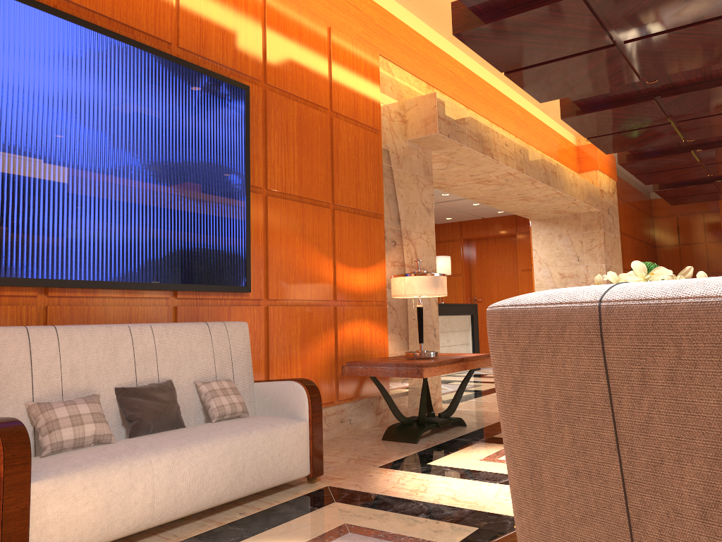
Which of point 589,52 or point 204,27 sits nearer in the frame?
point 204,27

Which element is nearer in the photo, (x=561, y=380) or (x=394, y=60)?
(x=561, y=380)

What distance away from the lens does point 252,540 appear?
268 cm

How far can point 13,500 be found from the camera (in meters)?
2.23

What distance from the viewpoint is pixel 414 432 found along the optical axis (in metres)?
4.73

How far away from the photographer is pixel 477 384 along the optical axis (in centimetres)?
862

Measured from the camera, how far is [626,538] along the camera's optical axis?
0.76 m

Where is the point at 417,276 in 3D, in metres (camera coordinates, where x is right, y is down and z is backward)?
(0.44, 0.23, -4.85)

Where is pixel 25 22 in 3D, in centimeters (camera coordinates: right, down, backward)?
(-168, -112, -313)

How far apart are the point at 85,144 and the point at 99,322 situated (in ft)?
3.14

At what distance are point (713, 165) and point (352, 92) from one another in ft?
24.6

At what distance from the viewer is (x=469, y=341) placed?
10762 mm

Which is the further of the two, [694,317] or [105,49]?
[105,49]

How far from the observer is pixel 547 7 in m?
4.82

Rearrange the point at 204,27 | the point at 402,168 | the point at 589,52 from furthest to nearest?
the point at 402,168
the point at 589,52
the point at 204,27

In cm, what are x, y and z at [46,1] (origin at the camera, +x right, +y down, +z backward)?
(-165, -129, -328)

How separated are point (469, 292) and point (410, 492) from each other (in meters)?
11.1

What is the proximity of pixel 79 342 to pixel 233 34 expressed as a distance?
96.7 inches

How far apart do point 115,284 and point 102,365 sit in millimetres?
525

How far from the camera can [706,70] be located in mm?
6443

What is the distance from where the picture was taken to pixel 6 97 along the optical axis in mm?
3020

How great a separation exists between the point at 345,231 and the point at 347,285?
18.1 inches

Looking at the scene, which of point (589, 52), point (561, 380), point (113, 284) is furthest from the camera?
point (589, 52)
